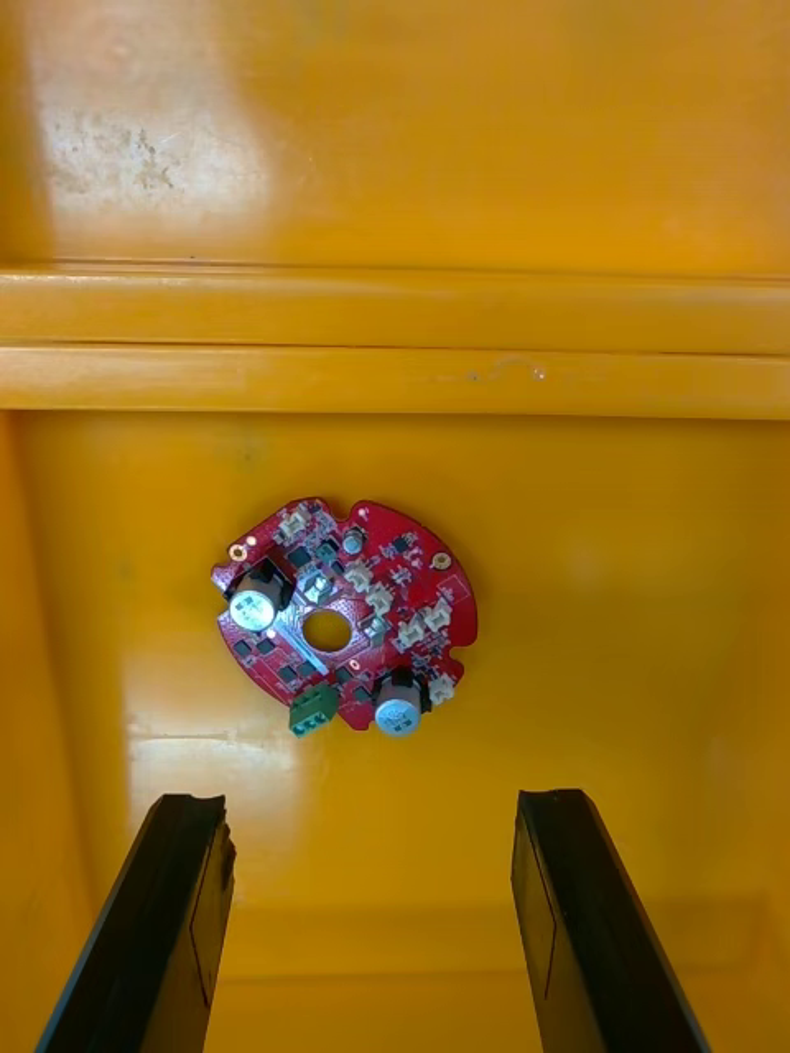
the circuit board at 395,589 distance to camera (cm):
22
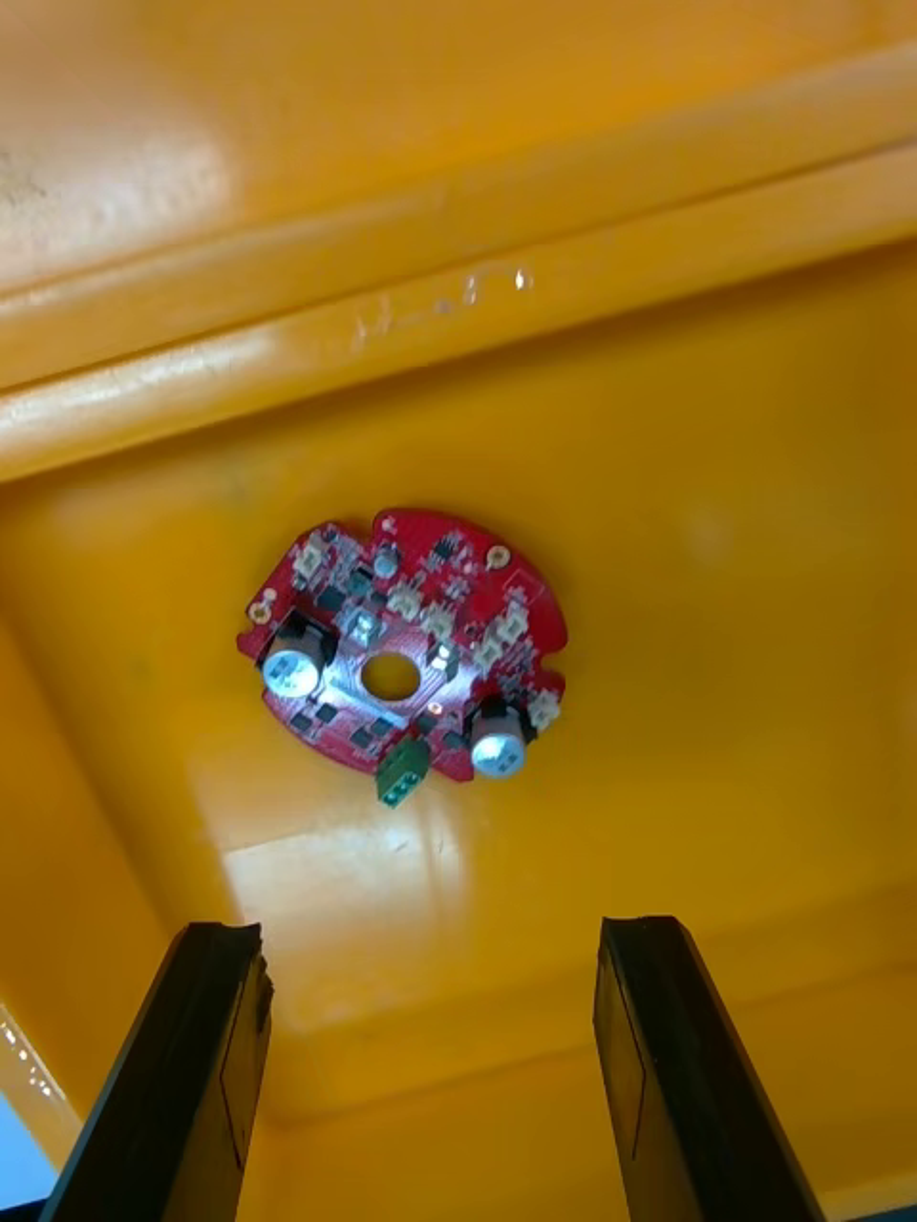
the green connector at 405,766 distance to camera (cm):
22
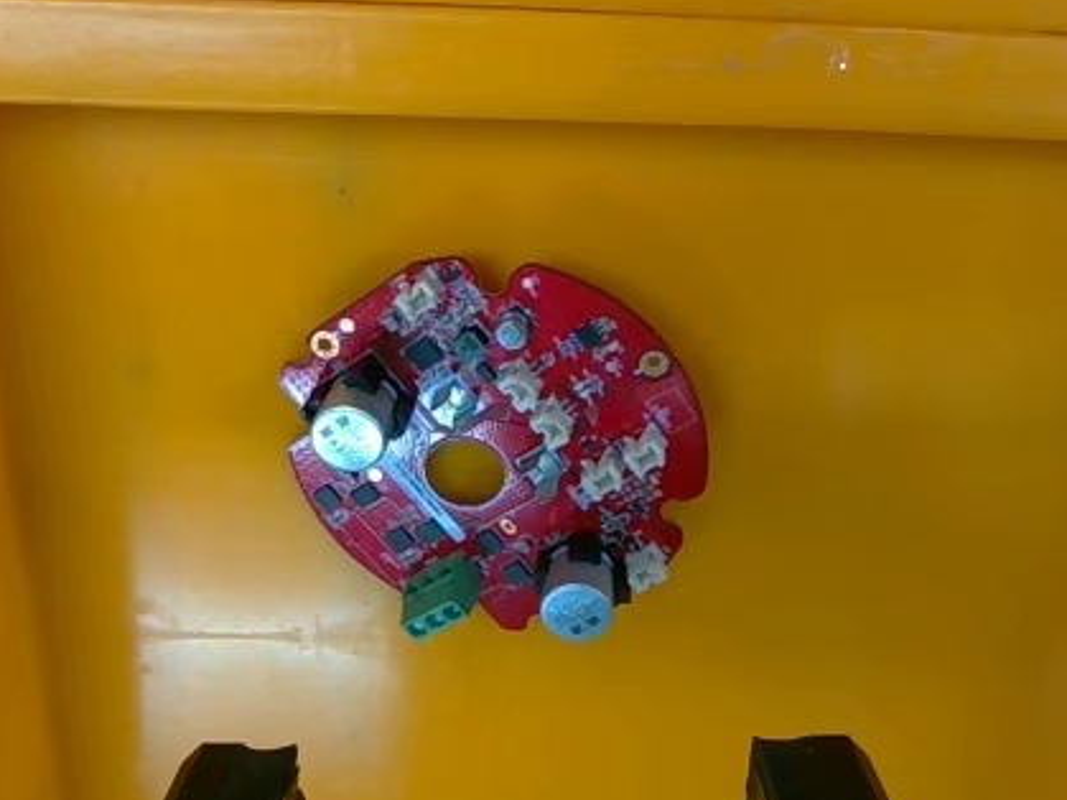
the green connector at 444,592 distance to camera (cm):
22
